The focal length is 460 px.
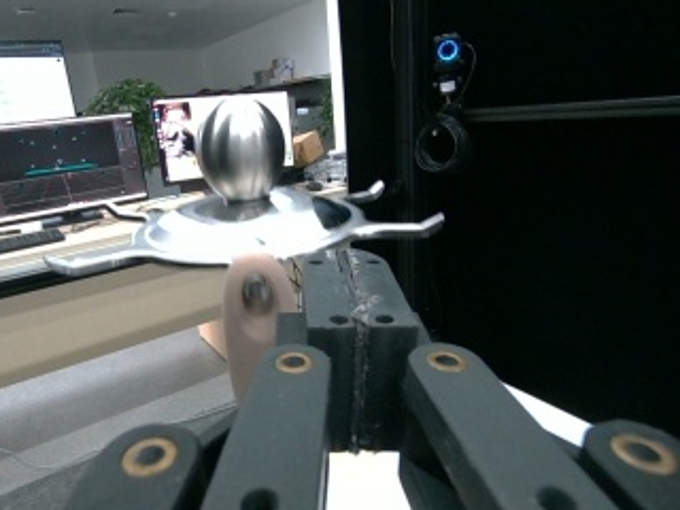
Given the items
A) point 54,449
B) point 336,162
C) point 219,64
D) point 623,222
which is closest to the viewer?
point 623,222

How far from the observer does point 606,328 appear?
1.268 meters

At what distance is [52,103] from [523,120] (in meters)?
4.069

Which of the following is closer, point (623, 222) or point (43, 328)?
point (623, 222)

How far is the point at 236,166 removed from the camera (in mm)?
153

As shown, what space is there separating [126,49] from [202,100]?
13.522 ft

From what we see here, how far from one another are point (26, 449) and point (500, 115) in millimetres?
1980

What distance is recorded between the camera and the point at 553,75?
121.0 cm

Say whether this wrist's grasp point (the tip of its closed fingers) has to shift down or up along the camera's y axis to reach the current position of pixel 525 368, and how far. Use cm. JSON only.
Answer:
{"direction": "down", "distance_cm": 35.1}

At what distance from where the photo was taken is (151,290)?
162.5 centimetres

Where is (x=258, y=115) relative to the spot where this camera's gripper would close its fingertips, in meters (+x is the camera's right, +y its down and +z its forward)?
(-0.028, -0.055, 0.041)

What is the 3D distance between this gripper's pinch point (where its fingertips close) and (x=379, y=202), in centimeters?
147.0

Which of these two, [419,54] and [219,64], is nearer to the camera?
[419,54]

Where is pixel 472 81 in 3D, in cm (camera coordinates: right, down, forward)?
(38.3, -50.4, 137.5)

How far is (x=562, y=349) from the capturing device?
138.6cm

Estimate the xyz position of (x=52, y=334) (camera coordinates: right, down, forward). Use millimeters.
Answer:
(-954, 265, 1449)

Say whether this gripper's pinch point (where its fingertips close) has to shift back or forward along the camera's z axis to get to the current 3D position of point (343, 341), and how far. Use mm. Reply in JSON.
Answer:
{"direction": "back", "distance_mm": 32}

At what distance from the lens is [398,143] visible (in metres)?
1.523

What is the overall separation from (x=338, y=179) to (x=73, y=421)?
1.513m

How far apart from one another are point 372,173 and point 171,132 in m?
0.878

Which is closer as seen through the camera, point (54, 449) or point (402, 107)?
point (402, 107)

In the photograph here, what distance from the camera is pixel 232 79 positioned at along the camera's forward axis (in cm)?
611.2

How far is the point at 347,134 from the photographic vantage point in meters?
1.479

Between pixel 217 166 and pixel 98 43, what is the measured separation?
5.799m

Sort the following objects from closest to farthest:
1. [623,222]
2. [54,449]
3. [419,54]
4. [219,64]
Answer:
1. [623,222]
2. [419,54]
3. [54,449]
4. [219,64]

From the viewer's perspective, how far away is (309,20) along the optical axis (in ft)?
17.389

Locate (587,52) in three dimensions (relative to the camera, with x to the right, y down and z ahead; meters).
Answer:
(0.584, -0.482, 1.137)
